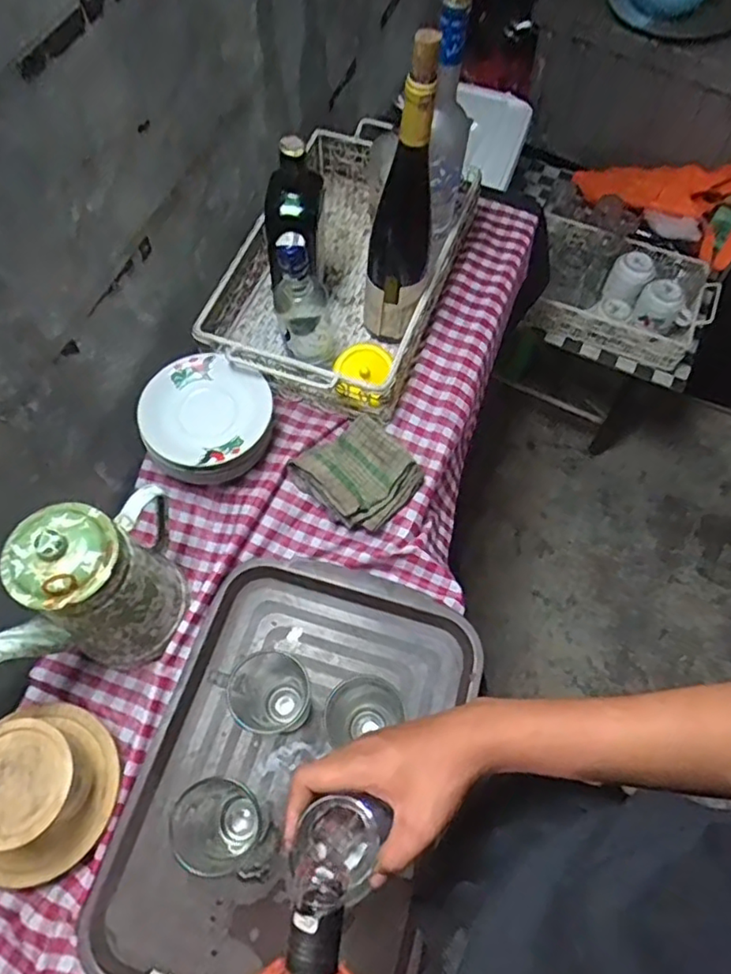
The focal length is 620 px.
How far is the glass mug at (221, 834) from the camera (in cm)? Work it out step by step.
Edge pixels: (168, 827), (272, 827)
True size ≈ 9.6 cm
Apparent size = 272 - 168 = 104 px
Distance from the camera = focal length * true size / apparent size = 620 * 9.6 / 104 = 57.2 cm
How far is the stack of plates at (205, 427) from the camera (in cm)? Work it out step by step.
Edge pixels: (136, 418), (273, 418)
True size ≈ 16.2 cm
Apparent size = 273 - 136 = 137 px
Distance from the camera = focal length * true size / apparent size = 620 * 16.2 / 137 = 73.3 cm
